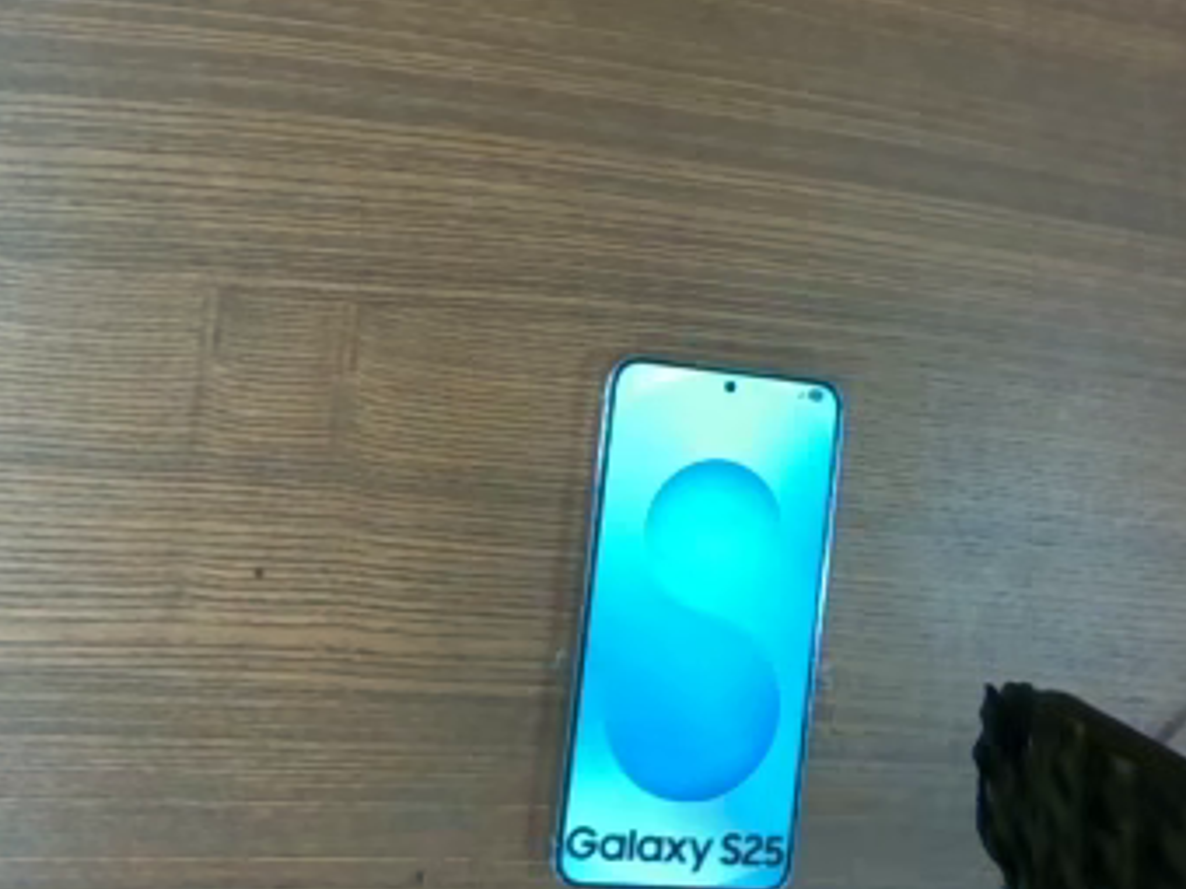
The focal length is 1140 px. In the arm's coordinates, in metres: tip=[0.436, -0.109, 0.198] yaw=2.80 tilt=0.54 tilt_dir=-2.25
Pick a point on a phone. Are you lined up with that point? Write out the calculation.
Phone: at (725, 439)
Where the gripper would land: (312, 505)
Error right in the image ≈ 0.113 m
Error up in the image ≈ 0.019 m
Image right, in the arm's axes = (cos(yaw), sin(yaw)) = (cos(2.80), sin(2.80)) = (-0.942, 0.335)
Image up, in the arm's axes = (-sin(yaw), cos(yaw)) = (-0.335, -0.942)
Move = error right × image right + error up × image up = 0.113 × (-0.942, 0.335) + 0.019 × (-0.335, -0.942) = (-0.113, 0.020) m
Goal = tip + move = (0.436, -0.109) + (-0.113, 0.020) = (0.323, -0.089) m
Distance to move = √((-0.113)² + 0.020²) = 0.115 m
Lined up (within 0.02 m)? 0.115 ≥ 0.02, so no
